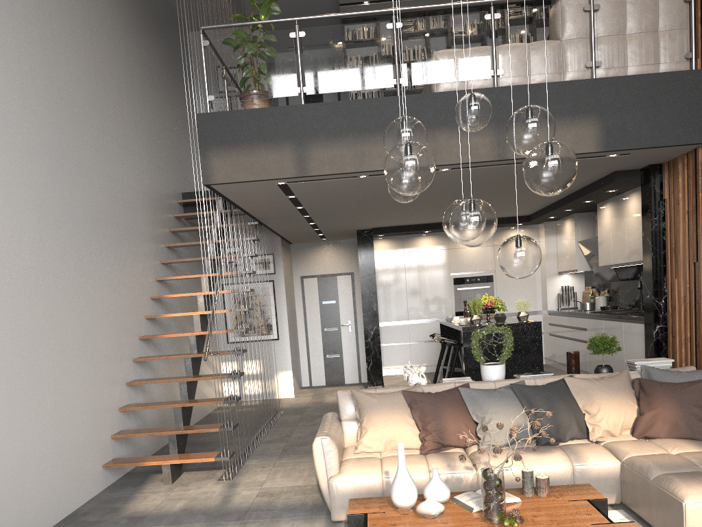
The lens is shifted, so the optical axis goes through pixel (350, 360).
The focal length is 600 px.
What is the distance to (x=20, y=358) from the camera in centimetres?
436

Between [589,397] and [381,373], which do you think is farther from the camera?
[381,373]

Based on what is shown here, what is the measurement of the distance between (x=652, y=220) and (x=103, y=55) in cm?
581

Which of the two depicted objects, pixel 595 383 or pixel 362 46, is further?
pixel 362 46

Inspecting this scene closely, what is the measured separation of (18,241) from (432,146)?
3365 millimetres

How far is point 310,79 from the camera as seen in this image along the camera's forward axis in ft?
17.0

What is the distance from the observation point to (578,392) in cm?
464

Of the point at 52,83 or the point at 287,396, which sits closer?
the point at 52,83

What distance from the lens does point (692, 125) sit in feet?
16.6

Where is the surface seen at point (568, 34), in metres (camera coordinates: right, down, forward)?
(1.84, -2.76, 5.08)

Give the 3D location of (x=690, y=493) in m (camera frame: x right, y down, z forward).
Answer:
(1.87, 0.73, 3.30)

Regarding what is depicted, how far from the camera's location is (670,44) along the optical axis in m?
5.06

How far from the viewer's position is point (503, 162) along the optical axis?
5.23 metres

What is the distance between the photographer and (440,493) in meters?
3.32

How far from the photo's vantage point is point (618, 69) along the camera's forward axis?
5.13 meters

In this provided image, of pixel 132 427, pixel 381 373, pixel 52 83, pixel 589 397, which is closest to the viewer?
pixel 589 397

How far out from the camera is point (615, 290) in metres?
8.38

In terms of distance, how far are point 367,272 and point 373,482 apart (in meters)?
5.94

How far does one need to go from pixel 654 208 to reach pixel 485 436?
3.18 metres

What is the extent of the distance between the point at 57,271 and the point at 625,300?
6.88 meters

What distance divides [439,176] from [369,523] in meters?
3.62

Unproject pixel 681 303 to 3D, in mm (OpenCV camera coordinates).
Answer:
(3116, -542, 5652)

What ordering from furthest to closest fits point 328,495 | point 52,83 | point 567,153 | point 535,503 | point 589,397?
point 52,83
point 589,397
point 328,495
point 535,503
point 567,153
